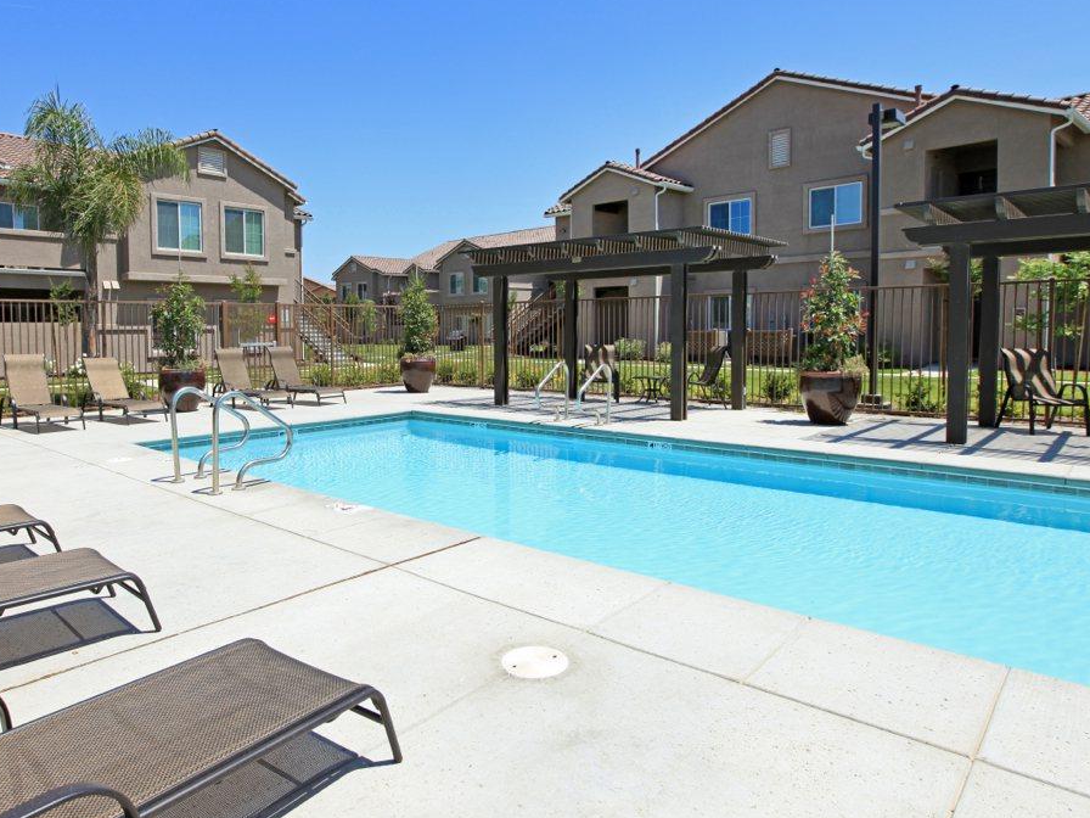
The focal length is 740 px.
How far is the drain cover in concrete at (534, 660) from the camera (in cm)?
338.5
